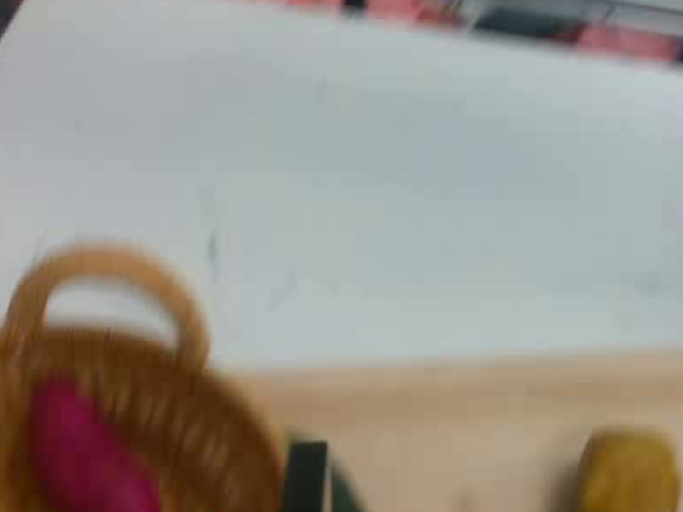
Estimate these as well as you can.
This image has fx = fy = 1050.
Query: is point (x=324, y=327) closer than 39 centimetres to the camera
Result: No.
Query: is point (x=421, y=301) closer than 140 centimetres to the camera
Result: Yes.
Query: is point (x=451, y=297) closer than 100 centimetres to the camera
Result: Yes.
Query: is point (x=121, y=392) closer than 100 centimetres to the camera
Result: Yes.
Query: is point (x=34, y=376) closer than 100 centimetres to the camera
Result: Yes.
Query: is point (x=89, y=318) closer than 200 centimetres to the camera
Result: Yes.
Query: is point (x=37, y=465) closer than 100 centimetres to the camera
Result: Yes.
